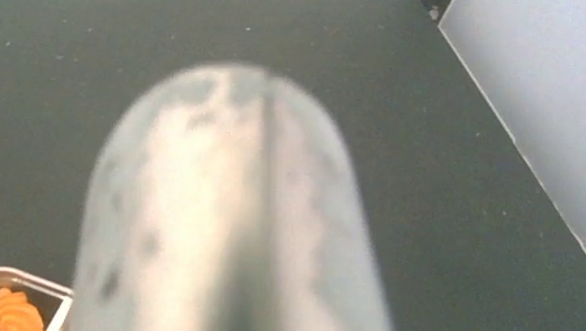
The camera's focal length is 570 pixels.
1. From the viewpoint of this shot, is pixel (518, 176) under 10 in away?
no
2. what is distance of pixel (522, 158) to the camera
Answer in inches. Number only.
19.8
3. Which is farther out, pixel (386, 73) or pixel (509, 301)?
pixel (386, 73)
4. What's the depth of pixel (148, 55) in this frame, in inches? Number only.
19.0
